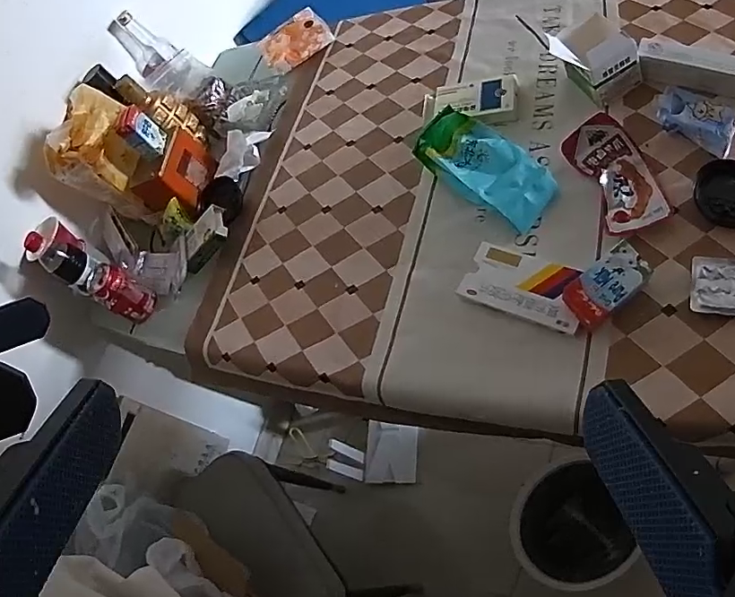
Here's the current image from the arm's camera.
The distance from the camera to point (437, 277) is 63 cm.
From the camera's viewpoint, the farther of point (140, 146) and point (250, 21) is point (250, 21).
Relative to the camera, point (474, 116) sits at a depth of 70 cm.
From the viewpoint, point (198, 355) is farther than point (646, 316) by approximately 25 cm.
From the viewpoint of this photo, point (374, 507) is 129 cm away.
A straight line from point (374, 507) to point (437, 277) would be 85 cm long.
